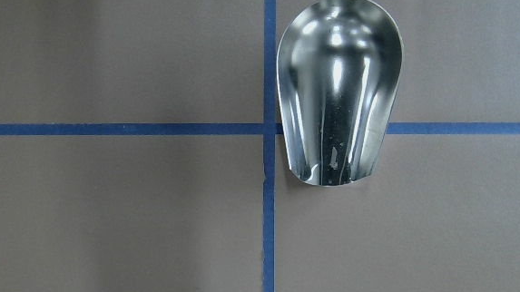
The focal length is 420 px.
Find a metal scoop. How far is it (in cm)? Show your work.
Pixel: (338, 90)
Opposite edges: (276, 76), (398, 76)
Apparent size = 398 - 276 = 122 px
Actual size ~ 9.5 cm
Depth = focal length * actual size / apparent size = 420 * 9.5 / 122 = 32.7 cm
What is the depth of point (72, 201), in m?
0.366
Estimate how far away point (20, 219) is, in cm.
36.6
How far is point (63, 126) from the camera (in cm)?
36.6
